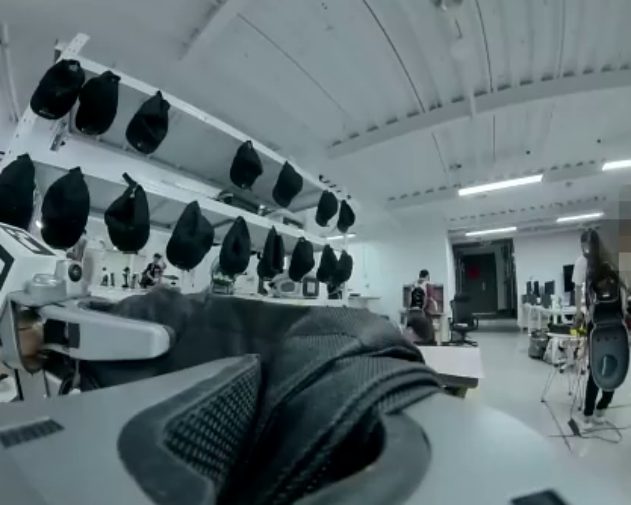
Q1. Of the point at [117, 371] and the point at [380, 185], which is a longer way from the camera?
A1. the point at [380, 185]

Q2. Which object lies further away from the lens, the point at [438, 171] or the point at [345, 103]?
A2. the point at [438, 171]

Q3. Pick the nearer of the point at [427, 123] and the point at [274, 82].
A3. the point at [274, 82]

Q4. Range to the point at [391, 254]?
A4. 15.1 feet

Q5. What's the straight distance from the point at [427, 123] over to the point at [438, 171]?
A5. 4.4 feet

Q6. I want to know how far the point at [380, 185] is from the point at [117, 371].
A6. 12.9 feet

Q7. Give the 3D distance separating the point at [391, 254] and the point at [274, 82].
A7. 12.4 feet

